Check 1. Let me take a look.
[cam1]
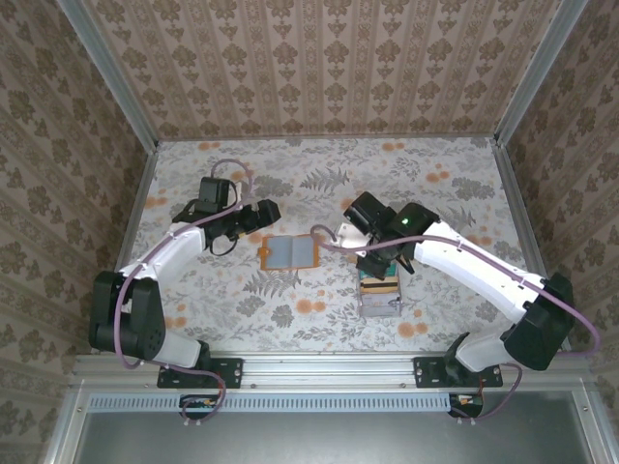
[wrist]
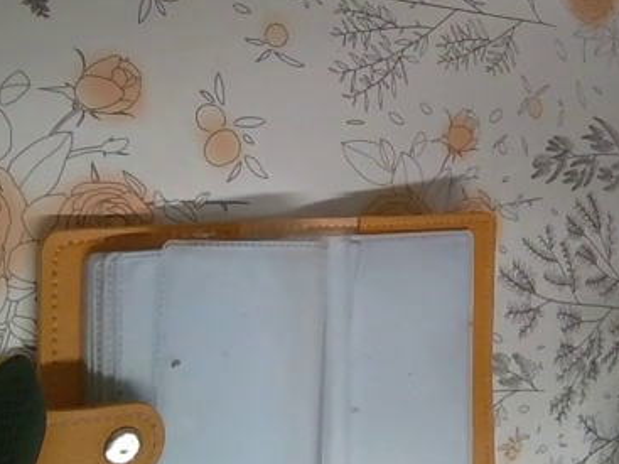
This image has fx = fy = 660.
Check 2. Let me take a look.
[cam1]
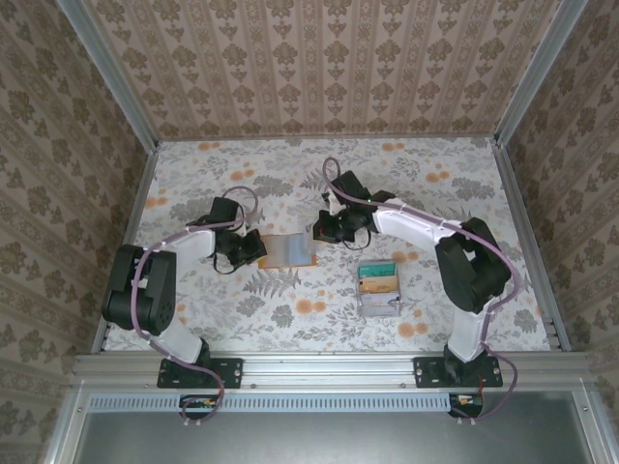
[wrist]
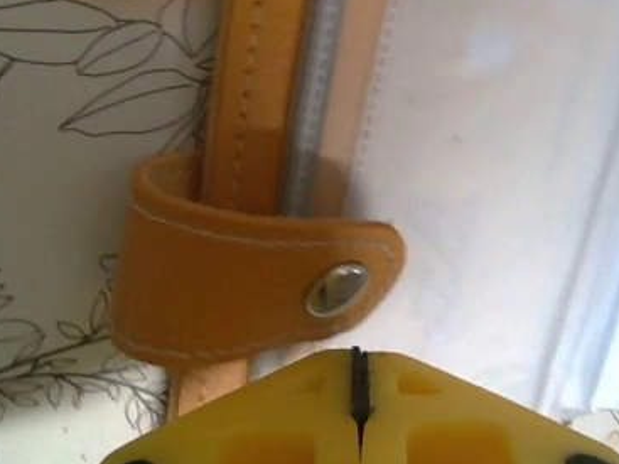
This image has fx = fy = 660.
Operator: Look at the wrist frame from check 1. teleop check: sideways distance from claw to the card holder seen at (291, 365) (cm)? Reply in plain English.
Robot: I'd say 1.9 cm to the left.
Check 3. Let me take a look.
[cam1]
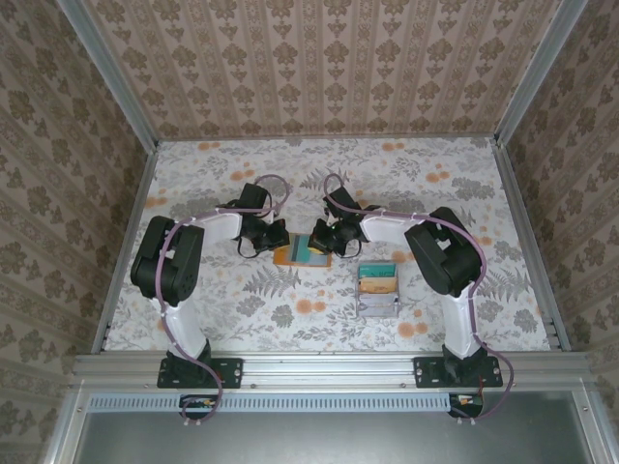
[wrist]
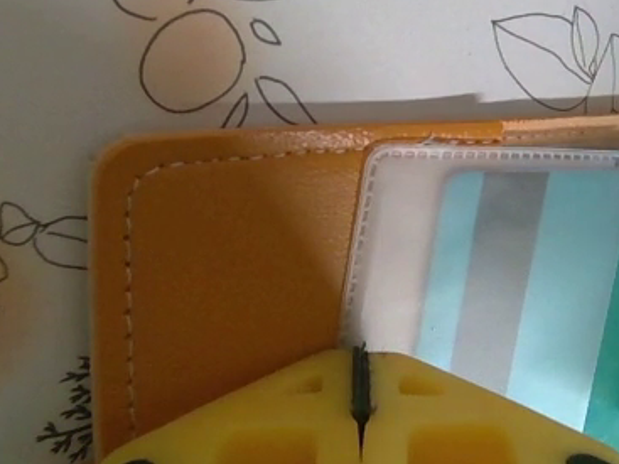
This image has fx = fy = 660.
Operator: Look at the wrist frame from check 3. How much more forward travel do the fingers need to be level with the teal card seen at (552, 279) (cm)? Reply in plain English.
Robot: About 1.8 cm along the axis.
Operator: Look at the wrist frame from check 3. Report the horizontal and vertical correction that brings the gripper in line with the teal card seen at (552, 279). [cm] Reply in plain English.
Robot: 3.2 cm to the right and 0.5 cm up, roughly.
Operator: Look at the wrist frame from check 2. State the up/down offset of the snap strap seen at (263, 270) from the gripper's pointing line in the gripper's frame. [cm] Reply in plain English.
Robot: Estimate: 2.1 cm up.
